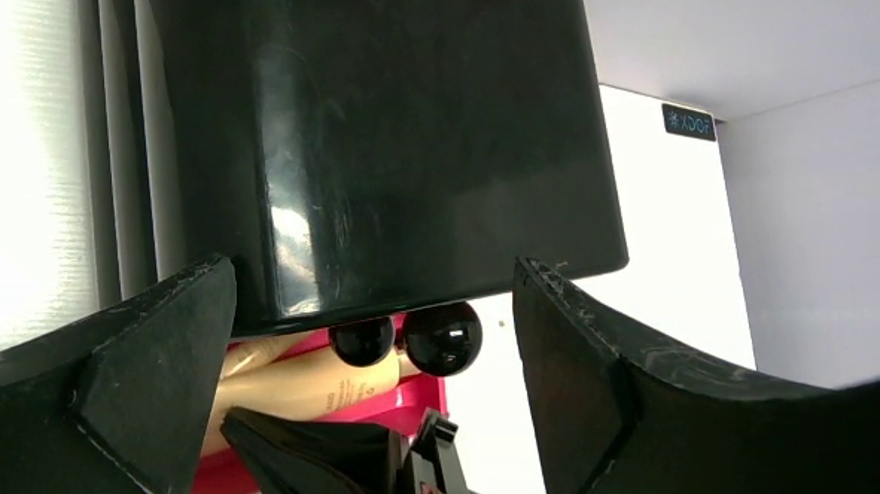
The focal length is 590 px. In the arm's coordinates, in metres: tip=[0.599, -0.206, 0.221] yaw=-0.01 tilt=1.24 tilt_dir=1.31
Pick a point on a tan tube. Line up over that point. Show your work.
Tan tube: at (311, 384)
Going straight down, the gripper lands at: (341, 276)
Error right in the picture ≈ 0.075 m (measured parallel to the ground, though from here the point appears left of the landing spot)
Error up in the picture ≈ -0.032 m
Picture right, in the arm's axes = (cos(yaw), sin(yaw)) = (cos(-0.01), sin(-0.01)) = (1.000, -0.010)
Picture up, in the arm's axes = (-sin(yaw), cos(yaw)) = (0.010, 1.000)
Move = error right × picture right + error up × picture up = 0.075 × (1.000, -0.010) + (-0.032) × (0.010, 1.000) = (0.075, -0.033) m
New position = tip + move = (0.599, -0.206) + (0.075, -0.033) = (0.674, -0.239) m
Distance to move = √(0.075² + (-0.033)²) = 0.082 m
Lined up before moving (within 0.02 m)? 0.082 ≥ 0.02, so no
